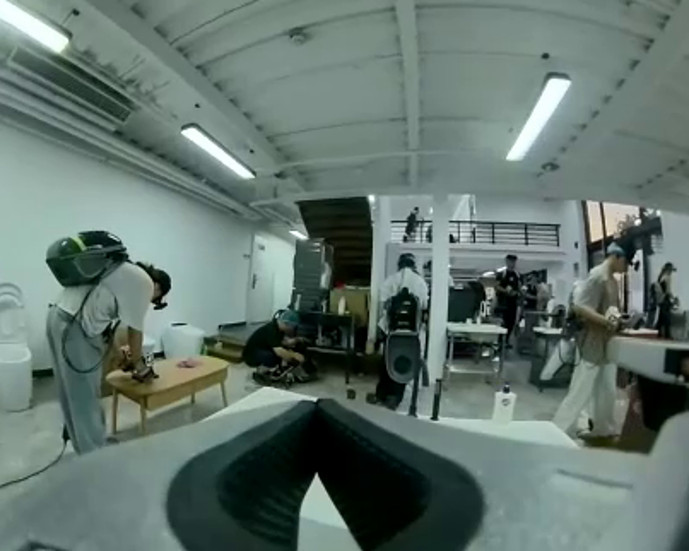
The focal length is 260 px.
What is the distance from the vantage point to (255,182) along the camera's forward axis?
3.779 m

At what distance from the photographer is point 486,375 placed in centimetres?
341.7

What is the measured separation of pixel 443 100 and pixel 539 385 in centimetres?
358.4

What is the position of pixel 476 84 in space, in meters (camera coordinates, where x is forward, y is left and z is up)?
(1.779, -1.137, 1.582)

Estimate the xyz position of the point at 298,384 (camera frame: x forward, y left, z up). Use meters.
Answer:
(2.873, 0.528, -1.287)

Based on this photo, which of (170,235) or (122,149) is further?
(170,235)

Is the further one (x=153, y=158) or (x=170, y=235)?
(x=170, y=235)

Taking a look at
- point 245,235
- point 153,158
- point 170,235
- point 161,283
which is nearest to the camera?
point 161,283

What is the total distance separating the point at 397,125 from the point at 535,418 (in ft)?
10.899

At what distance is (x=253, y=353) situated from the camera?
278.1 cm

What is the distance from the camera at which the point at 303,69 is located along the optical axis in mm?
1722

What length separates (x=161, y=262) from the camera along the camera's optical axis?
2.984 meters

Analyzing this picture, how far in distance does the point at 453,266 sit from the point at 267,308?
531.2 centimetres

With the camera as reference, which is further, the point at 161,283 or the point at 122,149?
the point at 122,149

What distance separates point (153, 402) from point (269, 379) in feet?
5.495

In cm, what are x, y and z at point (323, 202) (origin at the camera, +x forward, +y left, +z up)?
(432.7, 34.1, 125.3)

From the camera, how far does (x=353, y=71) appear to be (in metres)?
1.751

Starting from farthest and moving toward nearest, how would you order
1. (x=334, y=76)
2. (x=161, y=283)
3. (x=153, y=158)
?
(x=153, y=158)
(x=334, y=76)
(x=161, y=283)

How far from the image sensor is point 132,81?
149.2 cm

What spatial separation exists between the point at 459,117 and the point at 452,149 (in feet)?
1.208

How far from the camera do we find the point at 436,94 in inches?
77.54

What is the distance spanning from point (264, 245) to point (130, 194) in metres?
3.142

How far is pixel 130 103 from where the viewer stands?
1.633m
